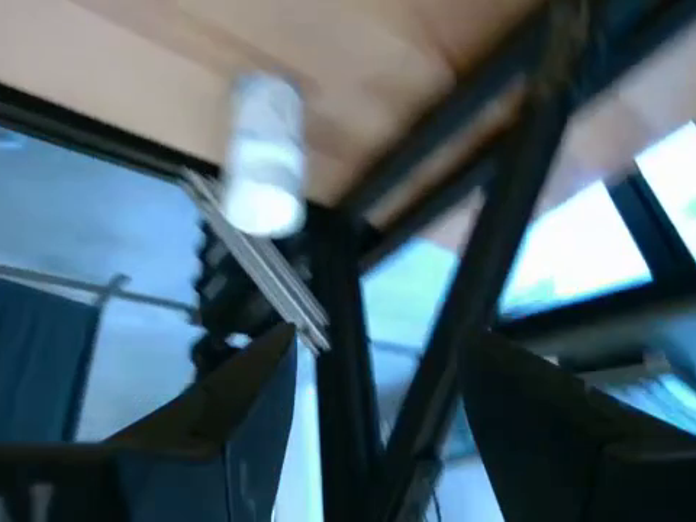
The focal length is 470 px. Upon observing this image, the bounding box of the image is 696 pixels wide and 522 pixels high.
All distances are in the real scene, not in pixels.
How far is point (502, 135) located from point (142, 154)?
0.767 feet

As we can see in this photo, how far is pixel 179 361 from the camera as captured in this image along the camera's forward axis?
7.837ft

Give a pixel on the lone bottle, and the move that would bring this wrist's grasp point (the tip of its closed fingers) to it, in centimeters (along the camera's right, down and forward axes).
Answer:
[266,157], offset (-4.9, -6.9, 12.1)

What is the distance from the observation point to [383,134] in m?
0.310

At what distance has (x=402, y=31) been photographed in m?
0.248

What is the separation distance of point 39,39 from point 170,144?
0.087 metres

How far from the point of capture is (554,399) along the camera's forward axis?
68 mm

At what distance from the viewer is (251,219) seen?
0.779ft

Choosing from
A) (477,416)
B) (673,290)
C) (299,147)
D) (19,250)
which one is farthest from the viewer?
(19,250)

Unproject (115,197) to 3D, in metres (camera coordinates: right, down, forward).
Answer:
(-0.726, -0.197, 1.432)

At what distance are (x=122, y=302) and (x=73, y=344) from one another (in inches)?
9.74

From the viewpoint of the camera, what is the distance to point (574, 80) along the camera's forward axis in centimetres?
21.3

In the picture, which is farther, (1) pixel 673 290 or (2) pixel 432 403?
(1) pixel 673 290

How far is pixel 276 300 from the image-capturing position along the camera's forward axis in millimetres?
308

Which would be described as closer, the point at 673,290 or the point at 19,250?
the point at 673,290

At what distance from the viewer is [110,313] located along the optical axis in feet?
6.453

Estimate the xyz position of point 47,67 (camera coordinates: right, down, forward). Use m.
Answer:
(-0.162, -0.104, 0.245)

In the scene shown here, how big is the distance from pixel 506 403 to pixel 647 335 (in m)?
0.489
